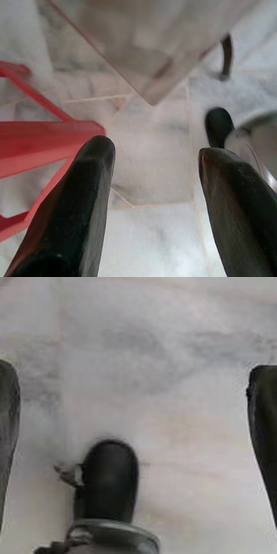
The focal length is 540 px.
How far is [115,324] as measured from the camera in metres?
0.648

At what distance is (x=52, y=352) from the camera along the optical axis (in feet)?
2.128

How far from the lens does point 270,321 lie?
656 millimetres

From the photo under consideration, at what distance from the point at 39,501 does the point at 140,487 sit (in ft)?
0.403

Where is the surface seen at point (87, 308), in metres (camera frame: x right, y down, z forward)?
(-0.062, -0.131, 0.645)

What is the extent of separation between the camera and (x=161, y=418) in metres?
0.660

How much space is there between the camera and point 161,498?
26.39 inches

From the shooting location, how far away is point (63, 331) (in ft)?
2.122

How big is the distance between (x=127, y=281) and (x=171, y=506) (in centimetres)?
27.8

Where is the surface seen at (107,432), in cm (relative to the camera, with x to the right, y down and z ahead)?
(-3.8, 1.9, 66.0)

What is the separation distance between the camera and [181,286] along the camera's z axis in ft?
2.124

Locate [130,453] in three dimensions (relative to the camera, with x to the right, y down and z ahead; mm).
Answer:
(-10, 43, 658)

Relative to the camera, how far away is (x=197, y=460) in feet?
2.187

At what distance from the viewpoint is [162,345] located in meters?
0.652
